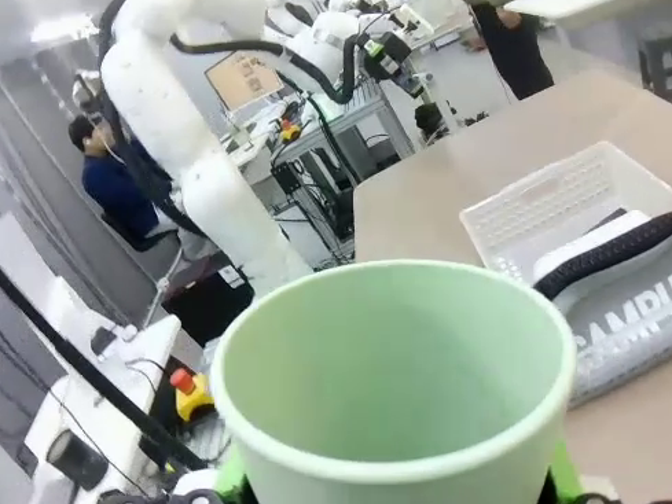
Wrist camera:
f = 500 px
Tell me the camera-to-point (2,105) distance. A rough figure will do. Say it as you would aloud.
ten feet
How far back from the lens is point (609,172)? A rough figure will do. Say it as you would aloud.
two feet
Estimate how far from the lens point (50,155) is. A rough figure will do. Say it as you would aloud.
eleven feet
